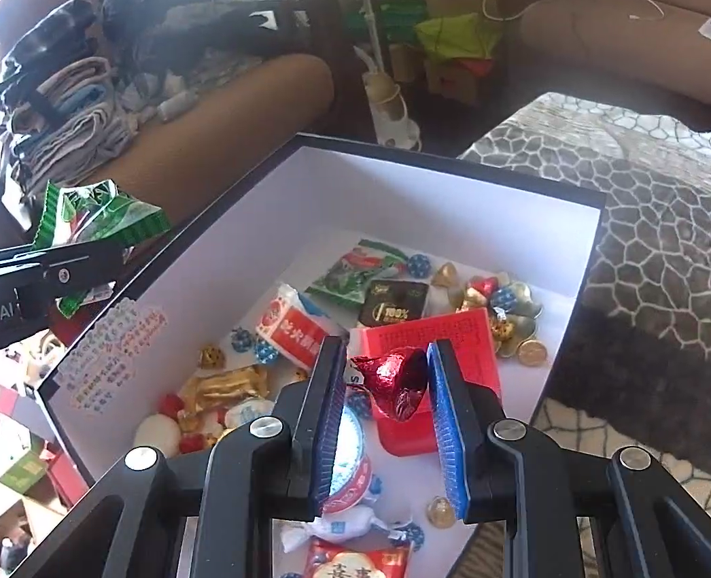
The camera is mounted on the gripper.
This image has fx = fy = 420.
Which one is less deep in the scene, the surface at [357, 498] or the surface at [486, 21]? -> surface at [357, 498]
quick q: the surface at [690, 217] farther from cam than the surface at [470, 138]? -> no
Which of these is closer to the viewer: the surface at [469, 180] or the surface at [589, 445]? -> surface at [589, 445]
Length of the straight line joining the surface at [357, 498] and the surface at [469, 180]? Report lengths in millimetres. Leave out the unit. -> 239
If I'm looking through this camera, how far away is the surface at [79, 404]? Report lengths in millimetres. Leave out the unit. -> 272
